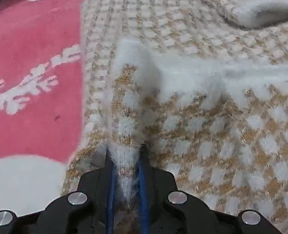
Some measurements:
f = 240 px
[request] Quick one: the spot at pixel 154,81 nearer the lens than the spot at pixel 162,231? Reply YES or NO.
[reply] NO
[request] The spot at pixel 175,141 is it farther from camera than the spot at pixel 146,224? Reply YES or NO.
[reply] YES
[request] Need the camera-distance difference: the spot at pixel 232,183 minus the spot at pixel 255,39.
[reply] -1.5 in
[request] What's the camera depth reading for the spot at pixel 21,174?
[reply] 5.7 in
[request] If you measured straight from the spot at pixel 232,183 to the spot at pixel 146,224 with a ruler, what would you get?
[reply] 2.3 in
